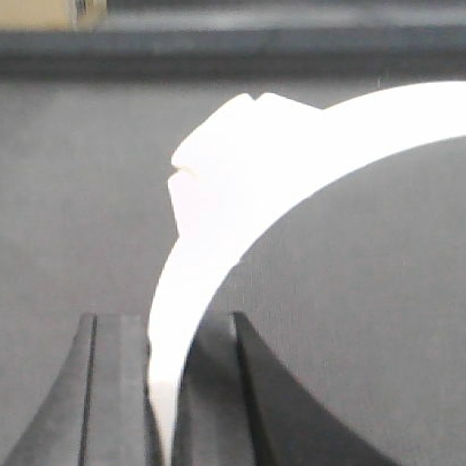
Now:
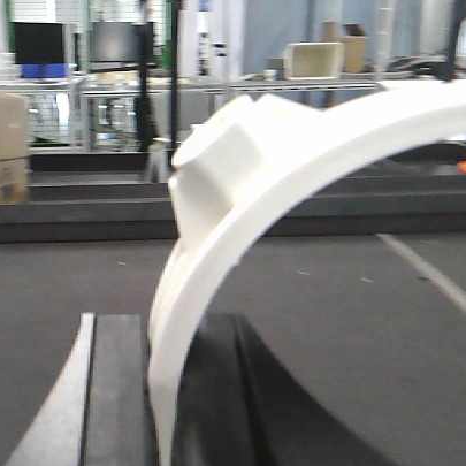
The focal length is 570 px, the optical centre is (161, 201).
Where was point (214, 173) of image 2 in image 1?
moved
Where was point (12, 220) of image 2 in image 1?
[93, 50]
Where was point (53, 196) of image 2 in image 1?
[140, 10]
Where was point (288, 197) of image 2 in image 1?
moved
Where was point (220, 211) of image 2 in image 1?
moved
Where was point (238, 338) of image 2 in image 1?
on the gripper
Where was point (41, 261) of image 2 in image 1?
[135, 111]
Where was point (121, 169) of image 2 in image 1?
out of view
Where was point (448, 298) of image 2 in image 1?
out of view
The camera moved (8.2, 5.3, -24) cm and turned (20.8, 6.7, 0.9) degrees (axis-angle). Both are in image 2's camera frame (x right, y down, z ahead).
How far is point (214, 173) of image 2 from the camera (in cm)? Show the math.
Match in image 1: it moved, so can't triangulate
Depth by eye ≈ 9.3 cm
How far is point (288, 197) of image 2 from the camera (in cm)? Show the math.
Match in image 1: it moved, so can't triangulate
Depth by eye ≈ 8.3 cm
